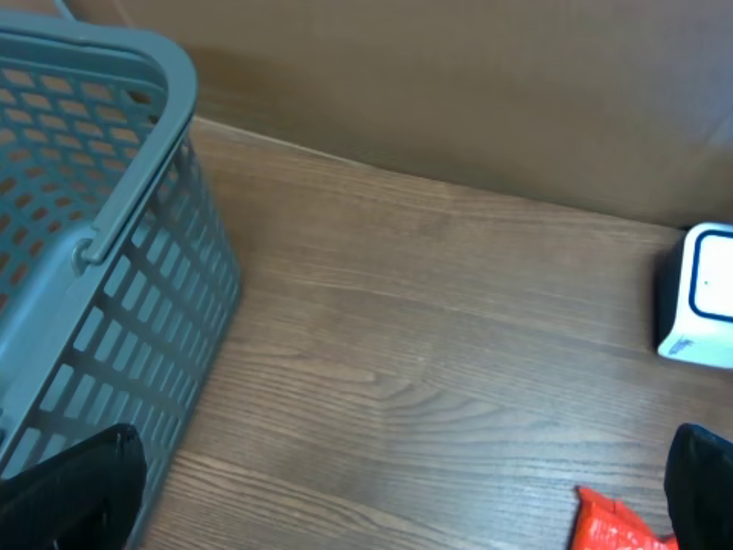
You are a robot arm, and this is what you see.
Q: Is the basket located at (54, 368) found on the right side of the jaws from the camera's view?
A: No
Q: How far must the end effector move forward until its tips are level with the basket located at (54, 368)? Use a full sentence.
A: Moving straight along its axis, the tool tip reaches the level of the basket located at (54, 368) after 0.137 meters.
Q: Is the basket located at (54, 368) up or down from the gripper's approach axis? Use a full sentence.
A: To aim directly at the basket located at (54, 368), the end effector must shift, in its own frame, down.
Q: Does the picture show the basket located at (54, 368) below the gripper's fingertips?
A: No.
